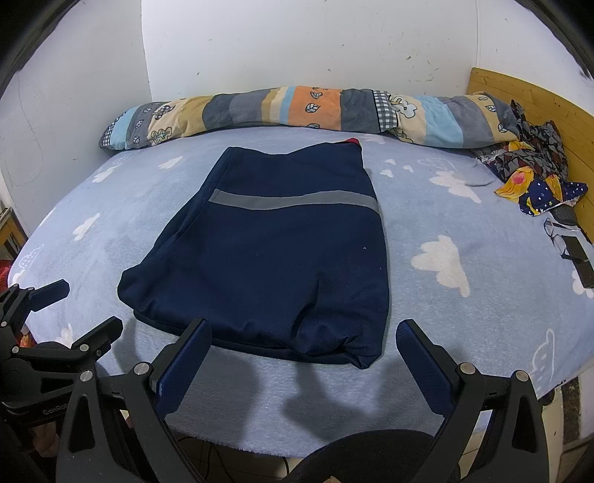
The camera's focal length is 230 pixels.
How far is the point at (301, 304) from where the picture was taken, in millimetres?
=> 164 millimetres.
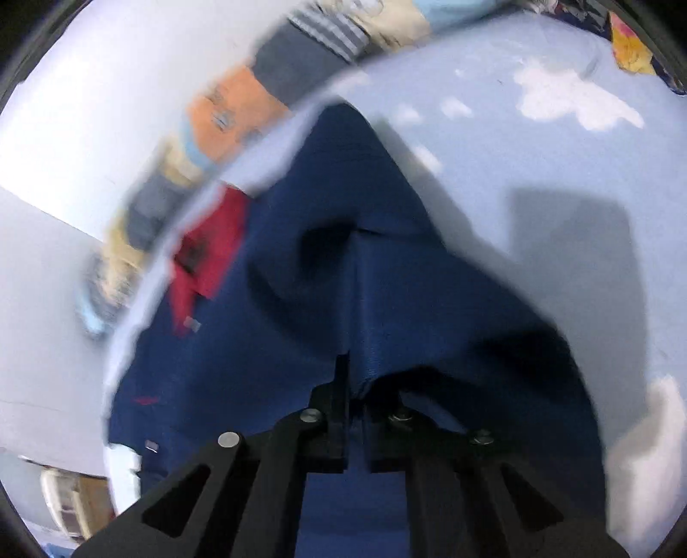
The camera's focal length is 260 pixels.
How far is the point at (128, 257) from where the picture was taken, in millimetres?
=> 433 millimetres.
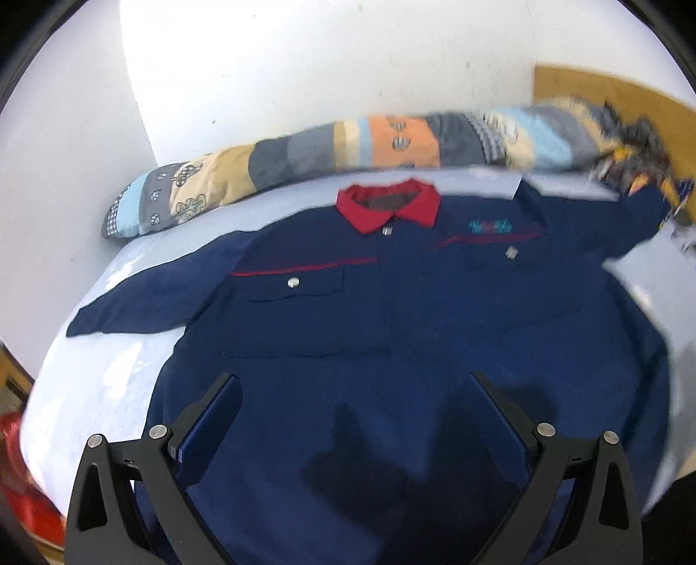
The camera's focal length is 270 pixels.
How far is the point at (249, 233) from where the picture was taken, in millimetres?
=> 408 millimetres.
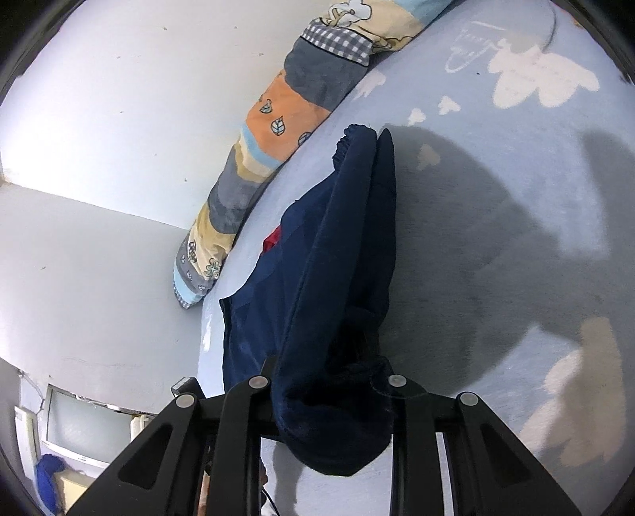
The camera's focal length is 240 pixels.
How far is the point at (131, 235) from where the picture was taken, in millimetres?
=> 1013 millimetres.
